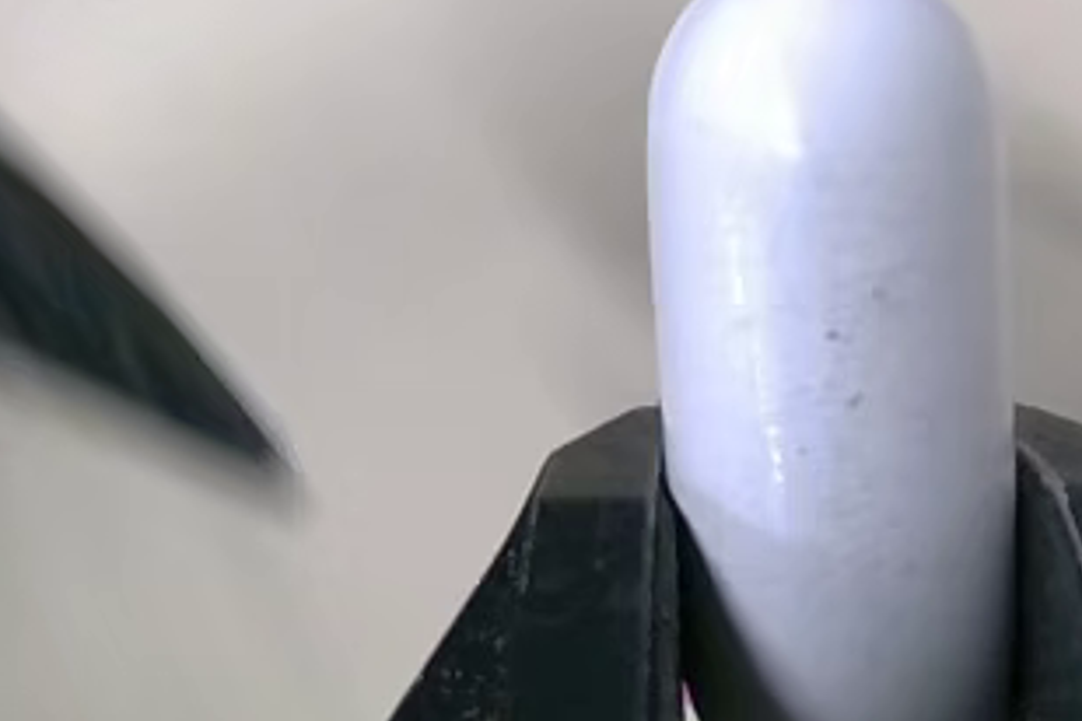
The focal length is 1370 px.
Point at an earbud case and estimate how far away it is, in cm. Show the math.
Location: (828, 239)
Endpoints: (659, 391), (1005, 375)
Apparent size = sqrt((1005 - 659)**2 + (391 - 375)**2) = 346 px
True size ~ 2.0 cm
Distance from the camera = focal length * true size / apparent size = 1370 * 2.0 / 346 = 7.9 cm
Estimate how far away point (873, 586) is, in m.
0.07
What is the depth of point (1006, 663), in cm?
7.8
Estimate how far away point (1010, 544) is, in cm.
8.0
